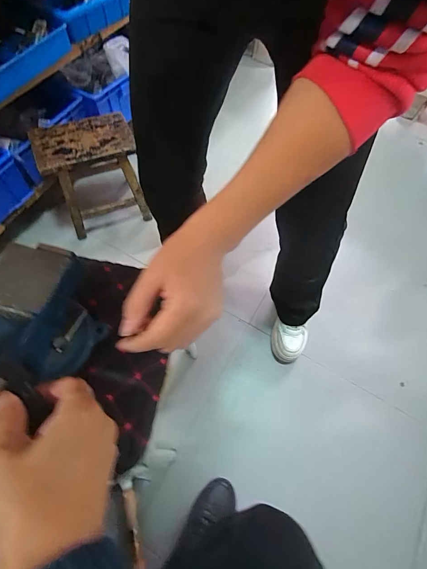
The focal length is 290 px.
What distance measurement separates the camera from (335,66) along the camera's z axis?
228 mm

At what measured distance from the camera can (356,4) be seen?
177 mm

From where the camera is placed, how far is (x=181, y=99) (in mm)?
444

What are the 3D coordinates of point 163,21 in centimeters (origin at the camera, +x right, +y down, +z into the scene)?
(-6.8, -35.2, 39.5)

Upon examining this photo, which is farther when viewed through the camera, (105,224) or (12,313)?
(105,224)

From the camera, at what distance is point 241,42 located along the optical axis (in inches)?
16.01

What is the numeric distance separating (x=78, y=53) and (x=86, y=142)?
0.292 metres

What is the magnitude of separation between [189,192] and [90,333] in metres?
0.294

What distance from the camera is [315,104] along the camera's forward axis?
0.223m

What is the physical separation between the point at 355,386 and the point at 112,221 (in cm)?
104.9

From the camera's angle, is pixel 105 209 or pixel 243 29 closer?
pixel 243 29

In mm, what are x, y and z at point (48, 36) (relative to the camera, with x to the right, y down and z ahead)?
(-419, -626, 739)

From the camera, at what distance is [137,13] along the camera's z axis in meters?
0.392

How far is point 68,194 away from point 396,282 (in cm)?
117.4

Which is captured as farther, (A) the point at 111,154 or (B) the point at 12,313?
(A) the point at 111,154

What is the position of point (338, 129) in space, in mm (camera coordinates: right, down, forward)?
(92, -115, 220)

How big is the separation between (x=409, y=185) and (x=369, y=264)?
0.405 meters

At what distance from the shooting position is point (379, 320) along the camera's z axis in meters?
1.088

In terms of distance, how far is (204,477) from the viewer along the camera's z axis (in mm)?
747

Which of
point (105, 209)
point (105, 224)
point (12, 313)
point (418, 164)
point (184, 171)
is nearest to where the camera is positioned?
point (12, 313)

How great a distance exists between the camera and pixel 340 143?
0.222m

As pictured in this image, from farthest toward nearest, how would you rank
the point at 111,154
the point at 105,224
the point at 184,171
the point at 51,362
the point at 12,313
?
the point at 105,224 → the point at 111,154 → the point at 184,171 → the point at 51,362 → the point at 12,313

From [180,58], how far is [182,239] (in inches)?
13.25
